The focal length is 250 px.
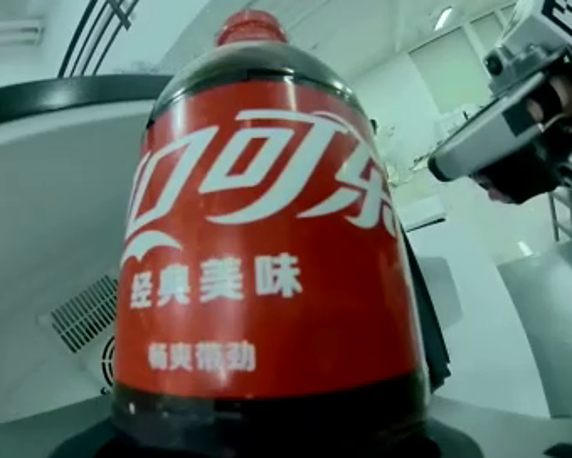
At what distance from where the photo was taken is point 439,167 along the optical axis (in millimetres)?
178

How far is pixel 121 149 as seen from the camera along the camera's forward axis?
0.13 m

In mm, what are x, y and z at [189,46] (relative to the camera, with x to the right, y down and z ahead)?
(-682, -1372, 1614)

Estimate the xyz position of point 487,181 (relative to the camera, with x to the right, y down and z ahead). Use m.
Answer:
(0.155, -0.040, 0.171)

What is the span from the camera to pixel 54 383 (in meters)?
0.15

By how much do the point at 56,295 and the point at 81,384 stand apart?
0.09 metres

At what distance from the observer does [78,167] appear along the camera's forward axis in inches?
4.18

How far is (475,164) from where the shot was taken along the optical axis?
0.16 m

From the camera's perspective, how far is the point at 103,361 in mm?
200

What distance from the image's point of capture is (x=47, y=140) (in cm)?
7.6

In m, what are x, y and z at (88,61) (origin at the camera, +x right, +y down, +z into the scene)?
(-1.957, -1.783, 1.945)

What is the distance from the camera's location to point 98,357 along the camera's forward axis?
19.8 cm

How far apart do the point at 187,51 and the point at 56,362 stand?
2.16 meters

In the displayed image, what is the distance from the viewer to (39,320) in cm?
16.8
